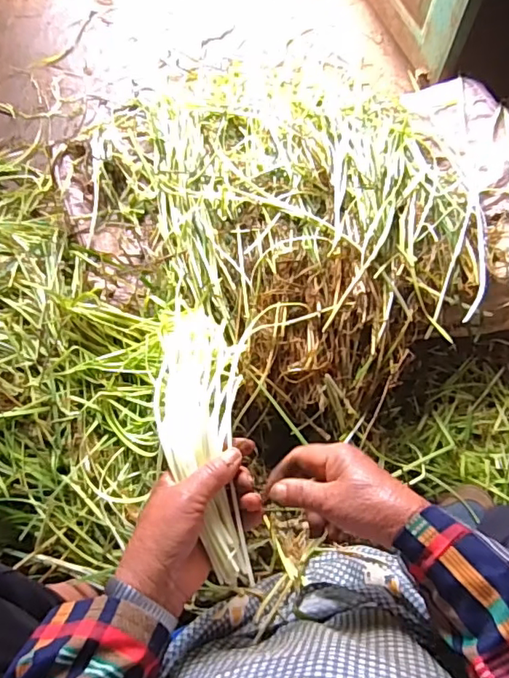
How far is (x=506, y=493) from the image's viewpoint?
781mm

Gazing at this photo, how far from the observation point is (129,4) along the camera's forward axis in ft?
3.886

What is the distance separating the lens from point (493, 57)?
1.156 m

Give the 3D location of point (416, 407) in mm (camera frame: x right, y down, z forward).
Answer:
(248, 104, 825)

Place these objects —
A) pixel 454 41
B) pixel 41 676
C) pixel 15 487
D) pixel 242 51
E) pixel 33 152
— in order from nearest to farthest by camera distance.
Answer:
pixel 41 676 → pixel 15 487 → pixel 454 41 → pixel 33 152 → pixel 242 51

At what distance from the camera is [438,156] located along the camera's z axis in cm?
86.0

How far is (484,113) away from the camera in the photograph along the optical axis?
0.892 metres

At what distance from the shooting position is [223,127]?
2.702 feet

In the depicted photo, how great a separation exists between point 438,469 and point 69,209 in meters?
0.660

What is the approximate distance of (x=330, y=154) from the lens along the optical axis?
779 millimetres

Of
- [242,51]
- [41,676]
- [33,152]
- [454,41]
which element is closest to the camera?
[41,676]

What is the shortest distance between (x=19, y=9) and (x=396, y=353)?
3.714ft

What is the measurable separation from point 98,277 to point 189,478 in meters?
0.409

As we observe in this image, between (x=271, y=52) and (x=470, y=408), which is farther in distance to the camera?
(x=271, y=52)

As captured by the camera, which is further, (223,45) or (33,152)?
(223,45)

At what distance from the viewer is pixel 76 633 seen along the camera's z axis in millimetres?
367

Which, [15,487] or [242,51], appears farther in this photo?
[242,51]

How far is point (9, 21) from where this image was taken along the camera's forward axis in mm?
1178

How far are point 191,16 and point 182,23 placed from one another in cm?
2.9

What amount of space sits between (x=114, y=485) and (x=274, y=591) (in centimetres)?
23.7

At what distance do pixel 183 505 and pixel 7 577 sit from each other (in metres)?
0.168

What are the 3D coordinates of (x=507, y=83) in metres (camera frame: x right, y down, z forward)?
(0.534, -0.540, 1.140)

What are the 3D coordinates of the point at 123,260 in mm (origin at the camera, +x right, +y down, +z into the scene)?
(-189, -114, 778)
